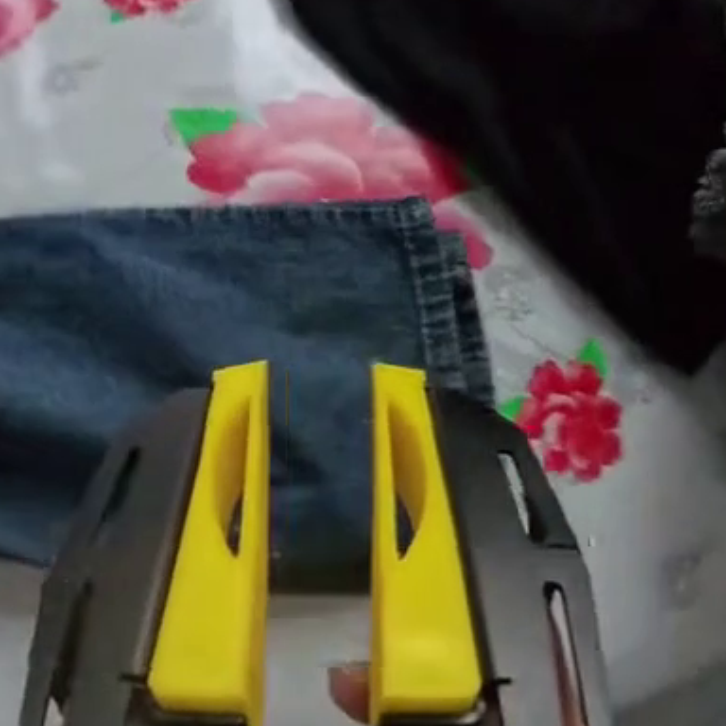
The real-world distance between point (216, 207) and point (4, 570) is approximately 28.1 centimeters.
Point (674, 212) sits 38.5 centimeters from the camera.
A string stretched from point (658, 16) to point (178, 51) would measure 41.4 centimeters.
